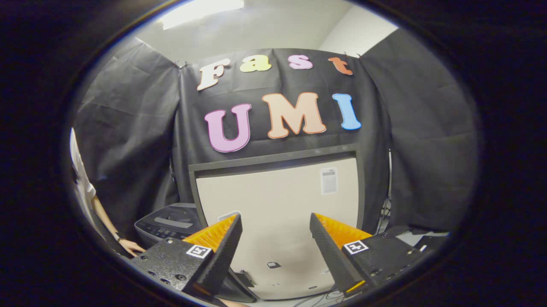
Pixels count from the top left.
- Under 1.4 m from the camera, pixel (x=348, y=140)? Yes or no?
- Yes.
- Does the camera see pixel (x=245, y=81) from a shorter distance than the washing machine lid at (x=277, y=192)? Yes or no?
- No.
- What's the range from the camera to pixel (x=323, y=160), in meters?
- 0.229 m from the camera.
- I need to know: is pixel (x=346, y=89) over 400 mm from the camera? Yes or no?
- Yes.
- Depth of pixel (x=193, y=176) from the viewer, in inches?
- 9.0 in.
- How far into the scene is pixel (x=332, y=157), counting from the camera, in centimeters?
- About 23.0 cm.
